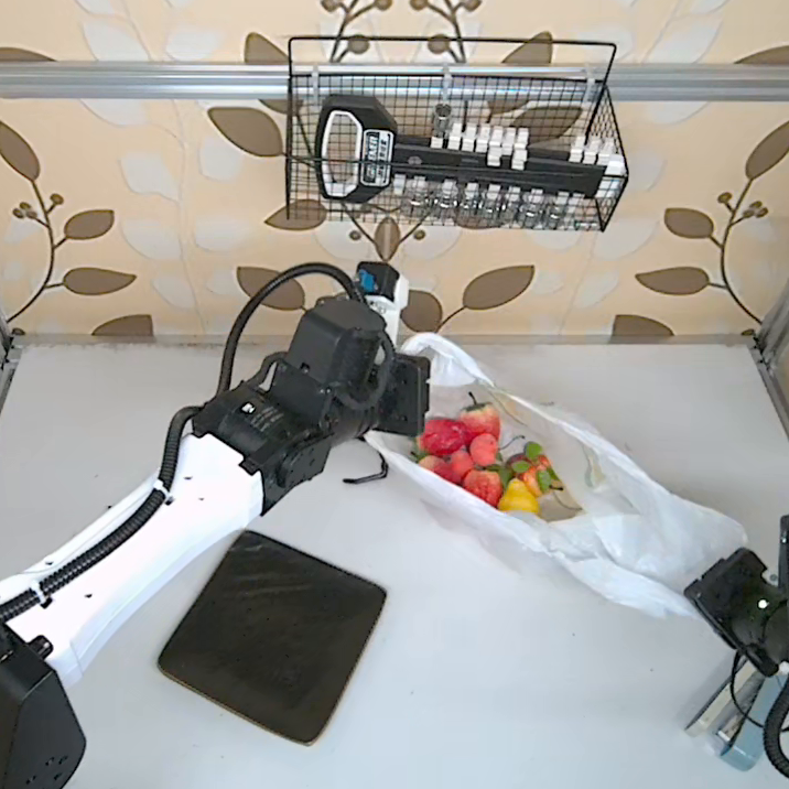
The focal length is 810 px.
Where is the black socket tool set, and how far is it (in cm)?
(363, 158), 86.2 cm
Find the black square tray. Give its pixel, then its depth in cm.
(277, 636), 92.8 cm
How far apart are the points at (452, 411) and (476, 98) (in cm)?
39.1
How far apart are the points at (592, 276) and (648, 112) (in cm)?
25.1
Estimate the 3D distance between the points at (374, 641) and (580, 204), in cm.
53.6
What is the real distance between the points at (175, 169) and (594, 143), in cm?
51.5
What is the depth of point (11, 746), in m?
0.437
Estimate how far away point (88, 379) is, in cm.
120.6
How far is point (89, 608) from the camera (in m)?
0.466
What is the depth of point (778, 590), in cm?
62.4
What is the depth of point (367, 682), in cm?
90.9
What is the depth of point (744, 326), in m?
1.244
